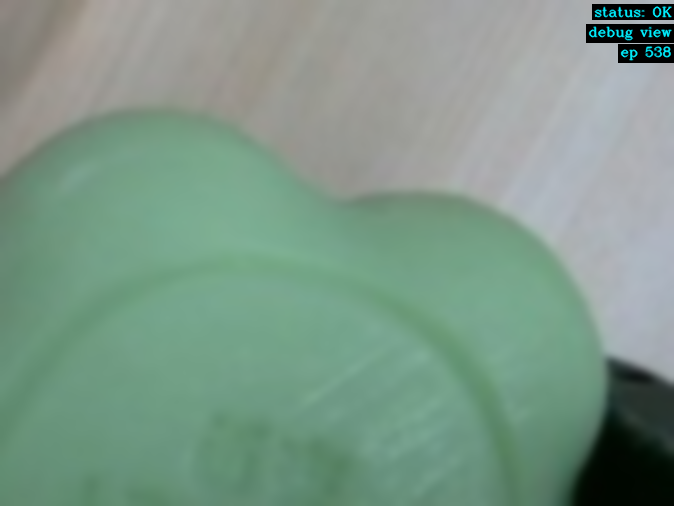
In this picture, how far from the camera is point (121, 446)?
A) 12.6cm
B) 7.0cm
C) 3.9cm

B

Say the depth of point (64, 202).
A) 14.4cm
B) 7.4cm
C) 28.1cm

B

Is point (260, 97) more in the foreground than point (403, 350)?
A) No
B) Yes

A

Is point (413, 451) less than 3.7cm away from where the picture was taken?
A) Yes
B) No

B

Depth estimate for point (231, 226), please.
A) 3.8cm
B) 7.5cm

B

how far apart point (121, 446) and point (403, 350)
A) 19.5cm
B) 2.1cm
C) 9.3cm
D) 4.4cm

B

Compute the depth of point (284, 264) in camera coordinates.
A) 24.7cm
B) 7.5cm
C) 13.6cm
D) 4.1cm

B

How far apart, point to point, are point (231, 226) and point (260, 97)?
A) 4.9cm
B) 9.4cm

B

